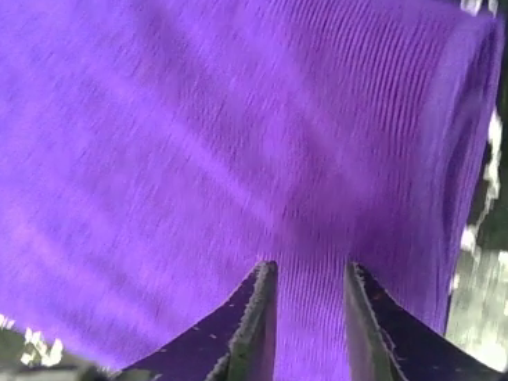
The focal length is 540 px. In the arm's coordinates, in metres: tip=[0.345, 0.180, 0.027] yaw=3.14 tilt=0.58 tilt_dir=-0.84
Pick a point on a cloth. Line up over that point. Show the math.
Cloth: pixel (114, 123)
Spot straight below the gripper: (322, 259)
Gap right in the picture ≈ -0.068 m
Gap up in the picture ≈ 0.033 m
Picture right, in the arm's axes = (cos(yaw), sin(yaw)) = (cos(3.14), sin(3.14)) = (-1.000, 0.002)
Picture up, in the arm's axes = (-sin(yaw), cos(yaw)) = (-0.002, -1.000)
Move = gap right * picture right + gap up * picture up = -0.068 * (-1.000, 0.002) + 0.033 * (-0.002, -1.000) = (0.068, -0.033) m
Target = tip + move = (0.345, 0.180) + (0.068, -0.033) = (0.413, 0.147) m
Length of the move = sqrt(0.068^2 + (-0.033)^2) = 0.076 m
Lined up before the move (within 0.02 m)? 0.076 >= 0.02, so no
